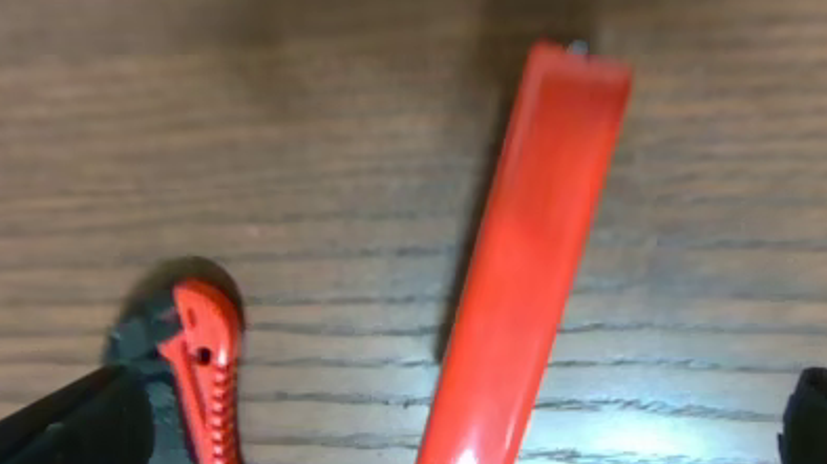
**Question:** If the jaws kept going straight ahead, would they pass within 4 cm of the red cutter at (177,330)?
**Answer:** no

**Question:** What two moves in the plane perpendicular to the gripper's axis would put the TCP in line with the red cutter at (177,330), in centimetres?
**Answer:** left: 7.1 cm, down: 4.1 cm

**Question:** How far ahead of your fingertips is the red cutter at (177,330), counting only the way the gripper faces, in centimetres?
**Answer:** ~6.6 cm

